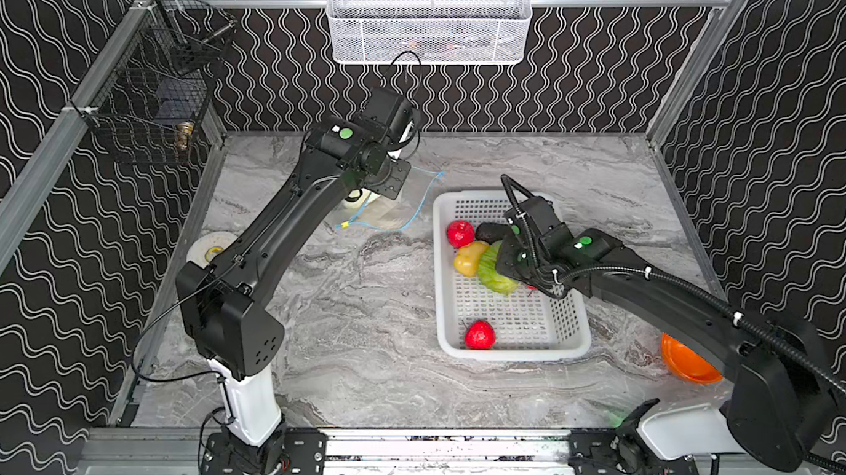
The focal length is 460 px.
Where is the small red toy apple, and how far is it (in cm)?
(461, 233), 97.1 cm
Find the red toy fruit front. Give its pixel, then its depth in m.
(479, 335), 0.833 m
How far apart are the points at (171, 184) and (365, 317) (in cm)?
55.0
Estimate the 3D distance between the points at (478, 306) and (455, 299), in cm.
4.9
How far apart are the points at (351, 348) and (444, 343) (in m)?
0.203
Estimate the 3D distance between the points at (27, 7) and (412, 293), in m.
0.782
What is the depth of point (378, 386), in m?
0.837
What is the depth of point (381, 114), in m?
0.608
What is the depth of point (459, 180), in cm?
113.9
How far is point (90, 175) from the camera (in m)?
0.790
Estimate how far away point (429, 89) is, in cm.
116.7
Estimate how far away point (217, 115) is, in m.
1.222
